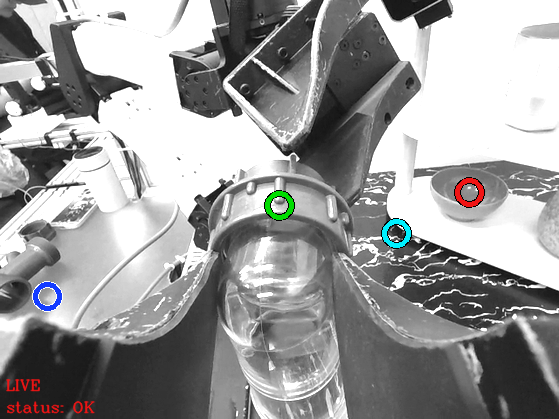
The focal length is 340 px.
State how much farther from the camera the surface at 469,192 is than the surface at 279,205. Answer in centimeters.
Approximately 42 cm.
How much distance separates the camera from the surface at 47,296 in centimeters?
Approximately 56 cm.
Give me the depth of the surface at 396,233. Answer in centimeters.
Approximately 59 cm.
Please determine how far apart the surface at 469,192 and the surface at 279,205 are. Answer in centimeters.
Approximately 52 cm.
